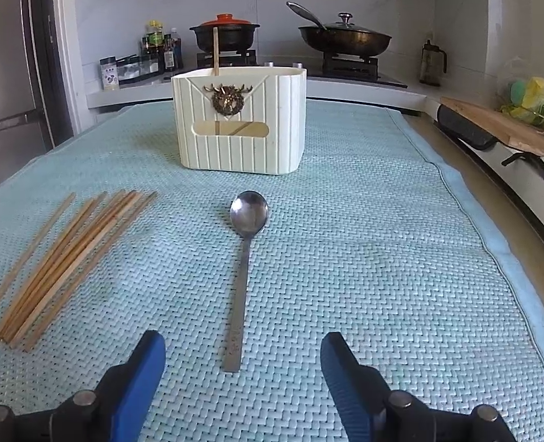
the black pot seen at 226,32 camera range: 93 centimeters
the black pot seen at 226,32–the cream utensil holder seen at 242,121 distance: 78 centimeters
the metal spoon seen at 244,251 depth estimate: 26 centimeters
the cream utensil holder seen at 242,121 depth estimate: 36 centimeters
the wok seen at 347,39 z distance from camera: 85 centimeters
